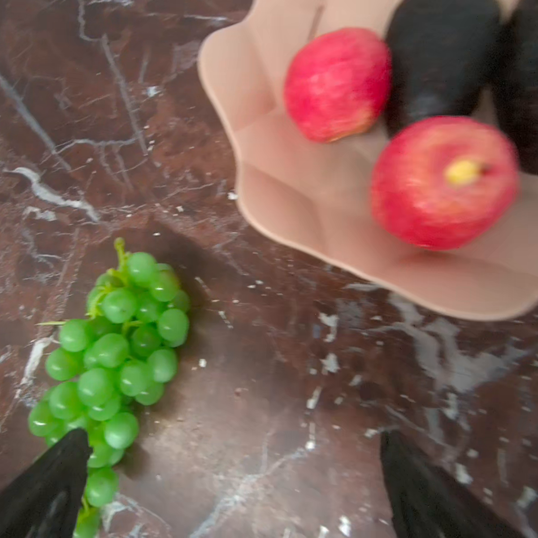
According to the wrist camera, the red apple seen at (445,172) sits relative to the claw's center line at 65 mm up.
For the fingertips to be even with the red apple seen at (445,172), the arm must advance 69 mm.
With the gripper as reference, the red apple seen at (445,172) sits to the right.
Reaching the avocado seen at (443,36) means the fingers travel 109 mm to the right, 117 mm up and 122 mm forward.
